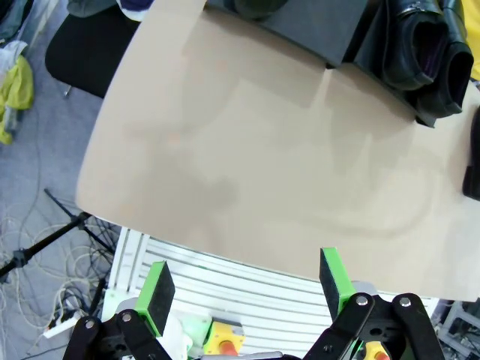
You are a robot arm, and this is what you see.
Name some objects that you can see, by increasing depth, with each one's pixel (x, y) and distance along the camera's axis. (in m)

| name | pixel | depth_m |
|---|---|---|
| black leather shoe | [444, 97] | 0.319 |
| black leather shoe | [415, 46] | 0.329 |
| black shoe rack | [338, 32] | 0.344 |
| black tripod | [20, 257] | 0.416 |
| black chair | [85, 54] | 0.760 |
| white power strip | [62, 328] | 1.072 |

